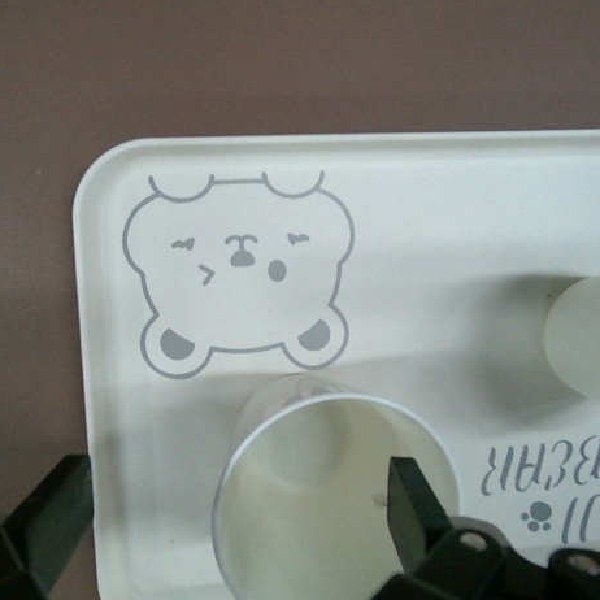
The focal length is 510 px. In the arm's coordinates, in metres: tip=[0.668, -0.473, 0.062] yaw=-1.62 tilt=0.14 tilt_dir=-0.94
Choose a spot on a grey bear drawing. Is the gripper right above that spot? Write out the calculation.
Grey bear drawing: at (238, 272)
Where the gripper would land: (234, 433)
Offset right in the picture: about 0.003 m
Offset up in the picture: about 0.071 m
Picture right, in the arm's axes = (cos(yaw), sin(yaw)) = (cos(-1.62), sin(-1.62)) = (-0.049, -0.999)
Picture up, in the arm's axes = (-sin(yaw), cos(yaw)) = (0.999, -0.049)
Move = offset right * picture right + offset up * picture up = 0.003 * (-0.049, -0.999) + 0.071 * (0.999, -0.049) = (0.071, -0.006) m
Goal = tip + move = (0.668, -0.473) + (0.071, -0.006) = (0.739, -0.479) m
Length of the move = sqrt(0.071^2 + (-0.006)^2) = 0.071 m
Lined up (within 0.02 m)? 0.071 >= 0.02, so no
